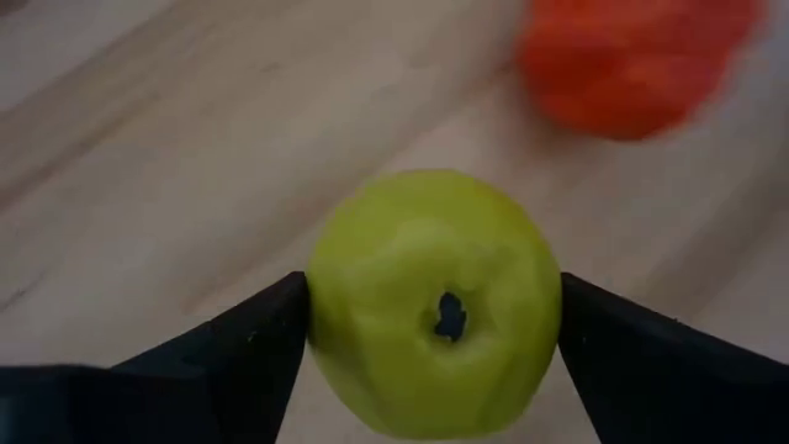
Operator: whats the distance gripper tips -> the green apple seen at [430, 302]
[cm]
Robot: about 2.4 centimeters
